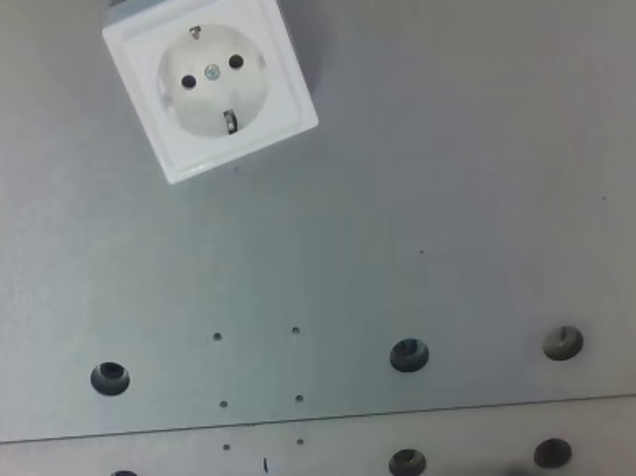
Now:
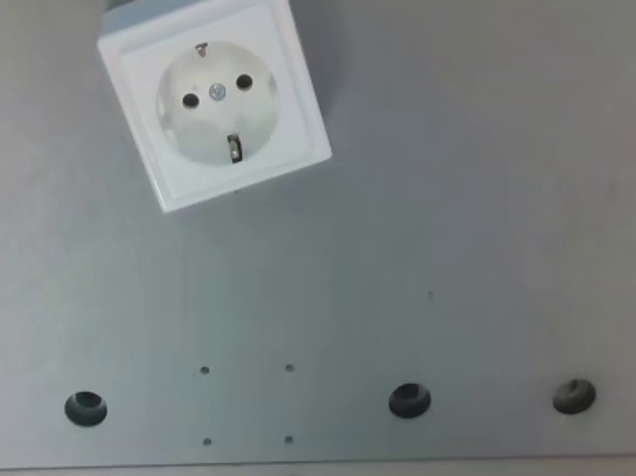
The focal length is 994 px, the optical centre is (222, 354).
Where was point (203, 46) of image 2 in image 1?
[196, 29]
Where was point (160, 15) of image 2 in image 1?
[156, 4]
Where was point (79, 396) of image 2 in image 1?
[103, 367]
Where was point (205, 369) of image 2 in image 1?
[217, 336]
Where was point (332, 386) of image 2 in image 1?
[336, 345]
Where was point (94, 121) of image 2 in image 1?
[103, 108]
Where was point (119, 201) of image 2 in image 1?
[130, 182]
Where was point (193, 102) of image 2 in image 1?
[191, 83]
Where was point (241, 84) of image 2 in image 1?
[233, 64]
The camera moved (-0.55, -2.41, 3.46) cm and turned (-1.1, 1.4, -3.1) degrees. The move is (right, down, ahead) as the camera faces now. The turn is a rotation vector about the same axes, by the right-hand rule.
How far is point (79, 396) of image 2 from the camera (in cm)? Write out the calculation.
Match in image 1: (103, 367)
Lens distortion: small
Without the rotation = (103, 367) rotated by (1.1, -1.4, 3.1) degrees = (78, 341)
Shift in y = 341 - 396 = -55 px
Pixels from centre = 341 - 354 = -13 px
Depth = (focal length * move down - pixels from centre * move ahead) / shift = (994 * (-2.41) - (-13) * 3.46) / (-55) = (-2395.54 - (-44.98)) / (-55) = -2350.56 / (-55) = 42.7 cm
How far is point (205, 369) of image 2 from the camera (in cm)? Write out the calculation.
Match in image 1: (217, 336)
Lens distortion: small
Without the rotation = (217, 336) rotated by (1.1, -1.4, 3.1) degrees = (194, 316)
Shift in y = 316 - 369 = -53 px
Pixels from centre = 316 - 354 = -38 px
Depth = (focal length * move down - pixels from centre * move ahead) / shift = (994 * (-2.41) - (-38) * 3.46) / (-53) = (-2395.54 - (-131.48)) / (-53) = -2264.06 / (-53) = 42.7 cm
